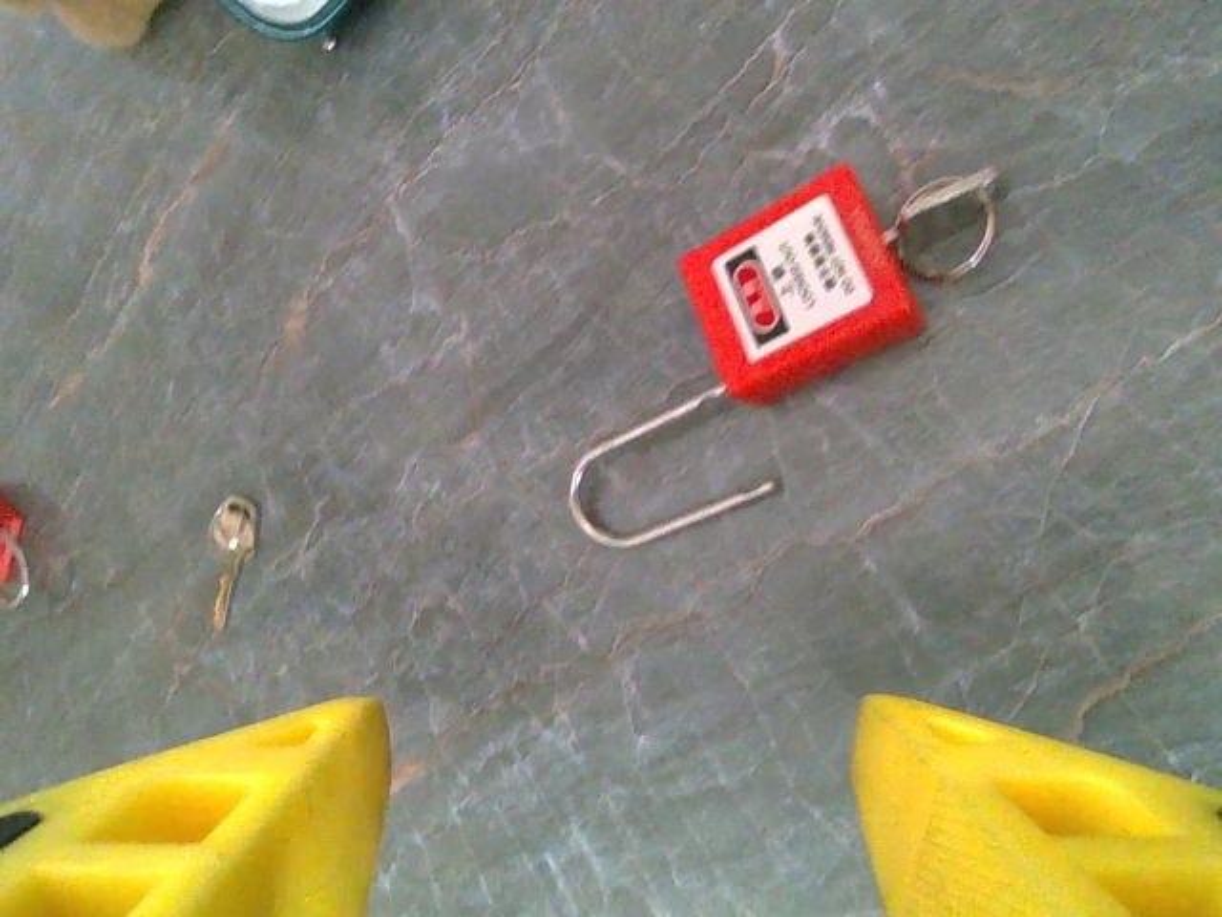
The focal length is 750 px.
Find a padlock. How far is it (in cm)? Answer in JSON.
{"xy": [799, 295], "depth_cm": 16.7}
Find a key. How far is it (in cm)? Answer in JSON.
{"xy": [235, 520], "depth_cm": 28.9}
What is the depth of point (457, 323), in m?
0.24
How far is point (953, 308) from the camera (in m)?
0.17
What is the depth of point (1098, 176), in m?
0.16
